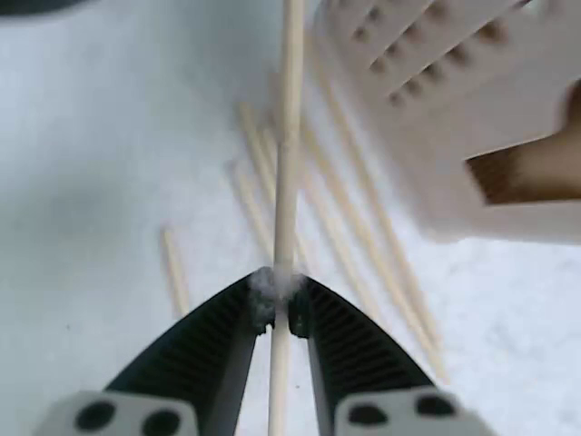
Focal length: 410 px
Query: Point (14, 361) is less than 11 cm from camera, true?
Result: No.
